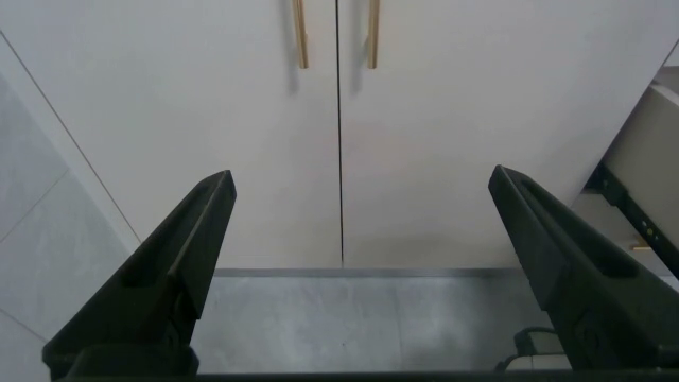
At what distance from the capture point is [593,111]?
445 millimetres

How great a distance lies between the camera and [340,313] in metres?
0.732

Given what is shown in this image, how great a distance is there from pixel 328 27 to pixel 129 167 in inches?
14.04

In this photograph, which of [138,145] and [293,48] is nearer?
[293,48]

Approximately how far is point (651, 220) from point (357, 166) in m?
0.397

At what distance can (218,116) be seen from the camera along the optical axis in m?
0.447

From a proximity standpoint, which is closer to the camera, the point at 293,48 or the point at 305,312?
the point at 293,48

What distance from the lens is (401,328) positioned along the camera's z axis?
2.326 ft

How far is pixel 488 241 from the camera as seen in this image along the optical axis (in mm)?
629

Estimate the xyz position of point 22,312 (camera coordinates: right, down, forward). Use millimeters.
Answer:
(-434, 166, 471)

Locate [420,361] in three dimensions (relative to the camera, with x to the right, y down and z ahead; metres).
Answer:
(0.164, 0.326, 0.661)

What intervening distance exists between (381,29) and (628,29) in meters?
0.274

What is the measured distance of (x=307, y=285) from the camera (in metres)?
0.779

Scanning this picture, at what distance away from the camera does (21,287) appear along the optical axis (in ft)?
1.538

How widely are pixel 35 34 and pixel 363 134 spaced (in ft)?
1.287

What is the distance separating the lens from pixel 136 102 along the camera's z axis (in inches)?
17.08

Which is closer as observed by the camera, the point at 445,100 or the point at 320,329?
the point at 445,100

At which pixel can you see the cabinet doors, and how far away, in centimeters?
[424,138], 47.1 centimeters
